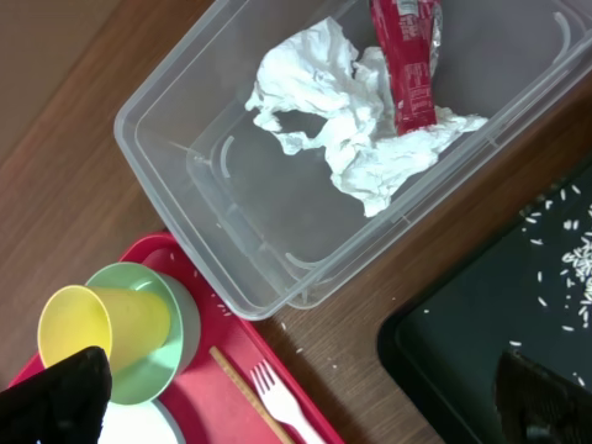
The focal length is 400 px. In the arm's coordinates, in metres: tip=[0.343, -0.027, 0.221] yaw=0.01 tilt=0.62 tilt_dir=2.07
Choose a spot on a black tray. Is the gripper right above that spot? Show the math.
Black tray: at (445, 338)
Where the gripper would land: (394, 297)
Offset right in the image ≈ 0.037 m
Offset up in the image ≈ -0.028 m
Image right, in the arm's axes = (cos(yaw), sin(yaw)) = (cos(0.01), sin(0.01)) = (1.000, 0.010)
Image up, in the arm's axes = (-sin(yaw), cos(yaw)) = (-0.010, 1.000)
Move = offset right × image right + offset up × image up = 0.037 × (1.000, 0.010) + (-0.028) × (-0.010, 1.000) = (0.037, -0.028) m
Target = tip + move = (0.343, -0.027) + (0.037, -0.028) = (0.380, -0.055) m
Distance to move = √(0.037² + (-0.028)²) = 0.046 m
Lined up (within 0.02 m)? 0.046 ≥ 0.02, so no
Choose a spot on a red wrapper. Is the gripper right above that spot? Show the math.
Red wrapper: at (405, 54)
Where the gripper would land: (394, 297)
Offset right in the image ≈ 0.015 m
Offset up in the image ≈ 0.177 m
Image right, in the arm's axes = (cos(yaw), sin(yaw)) = (cos(0.01), sin(0.01)) = (1.000, 0.010)
Image up, in the arm's axes = (-sin(yaw), cos(yaw)) = (-0.010, 1.000)
Move = offset right × image right + offset up × image up = 0.015 × (1.000, 0.010) + 0.177 × (-0.010, 1.000) = (0.013, 0.177) m
Target = tip + move = (0.343, -0.027) + (0.013, 0.177) = (0.356, 0.150) m
Distance to move = √(0.013² + 0.177²) = 0.177 m
Lined up (within 0.02 m)? 0.177 ≥ 0.02, so no
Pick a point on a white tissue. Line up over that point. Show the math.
White tissue: at (306, 82)
Where the gripper would land: (394, 297)
Offset right in the image ≈ -0.052 m
Offset up in the image ≈ 0.155 m
Image right, in the arm's axes = (cos(yaw), sin(yaw)) = (cos(0.01), sin(0.01)) = (1.000, 0.010)
Image up, in the arm's axes = (-sin(yaw), cos(yaw)) = (-0.010, 1.000)
Move = offset right × image right + offset up × image up = -0.052 × (1.000, 0.010) + 0.155 × (-0.010, 1.000) = (-0.054, 0.154) m
Target = tip + move = (0.343, -0.027) + (-0.054, 0.154) = (0.289, 0.127) m
Distance to move = √((-0.054)² + 0.154²) = 0.163 m
Lined up already (within 0.02 m)? 0.163 ≥ 0.02, so no
